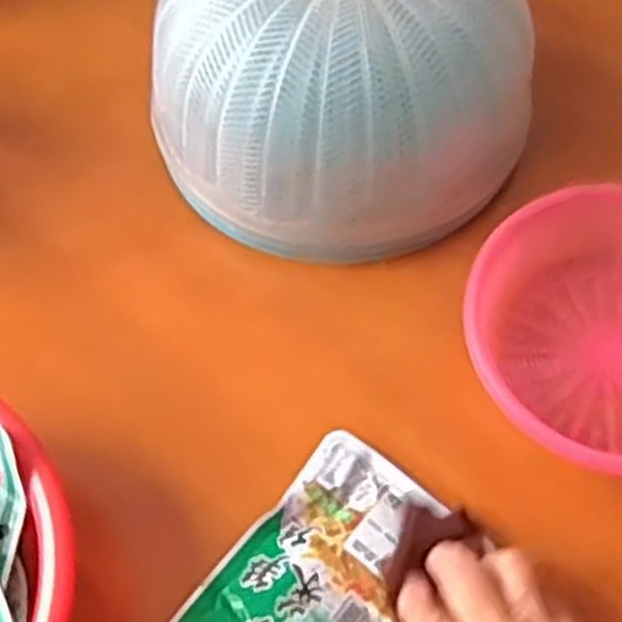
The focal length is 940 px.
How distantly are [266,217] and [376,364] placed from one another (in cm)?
10.9

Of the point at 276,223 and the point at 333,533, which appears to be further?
the point at 276,223

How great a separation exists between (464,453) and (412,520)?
6.1cm

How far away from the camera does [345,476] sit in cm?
51.3

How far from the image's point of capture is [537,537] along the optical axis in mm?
511

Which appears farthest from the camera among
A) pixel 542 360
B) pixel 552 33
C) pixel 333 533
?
pixel 552 33

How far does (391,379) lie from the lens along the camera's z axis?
0.548 meters

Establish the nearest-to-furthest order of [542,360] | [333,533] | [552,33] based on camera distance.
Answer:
[333,533]
[542,360]
[552,33]

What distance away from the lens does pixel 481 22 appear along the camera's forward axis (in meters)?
0.532

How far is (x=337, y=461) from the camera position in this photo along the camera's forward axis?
0.515m

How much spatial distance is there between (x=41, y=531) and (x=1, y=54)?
1.253 ft

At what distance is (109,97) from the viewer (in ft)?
2.096

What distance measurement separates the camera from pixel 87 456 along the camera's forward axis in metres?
0.537

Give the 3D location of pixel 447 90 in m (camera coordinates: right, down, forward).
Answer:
(0.075, -0.122, 0.519)

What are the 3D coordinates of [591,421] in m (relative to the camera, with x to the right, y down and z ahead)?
(0.158, 0.062, 0.530)

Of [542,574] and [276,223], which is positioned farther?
[276,223]

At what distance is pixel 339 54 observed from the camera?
1.660ft

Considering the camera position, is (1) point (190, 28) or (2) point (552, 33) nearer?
(1) point (190, 28)

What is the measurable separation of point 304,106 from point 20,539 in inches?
10.47

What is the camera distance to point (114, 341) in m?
0.573

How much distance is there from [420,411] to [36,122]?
0.327 m

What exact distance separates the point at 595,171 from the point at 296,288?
21.0cm

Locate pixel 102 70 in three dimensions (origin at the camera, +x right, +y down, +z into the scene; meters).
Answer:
(-0.144, -0.166, 0.650)
